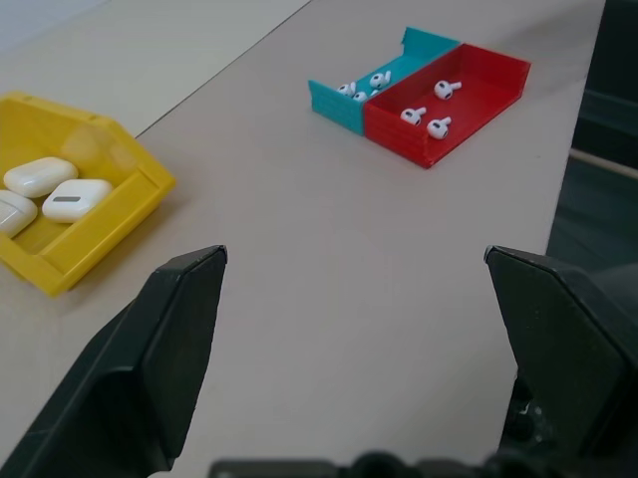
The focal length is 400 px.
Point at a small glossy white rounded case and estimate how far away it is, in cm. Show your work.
Position in the image: (36, 178)
Endpoints: (8, 189), (74, 165)
Size in pixels = √((74 − 8)² + (189 − 165)²) = 70 px
Physical size ≈ 6.1 cm
Depth = focal length × physical size ÷ size in pixels = 400 × 6.1 ÷ 70 = 34.9 cm
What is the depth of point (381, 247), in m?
0.274
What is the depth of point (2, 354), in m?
0.259
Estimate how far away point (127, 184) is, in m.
0.288
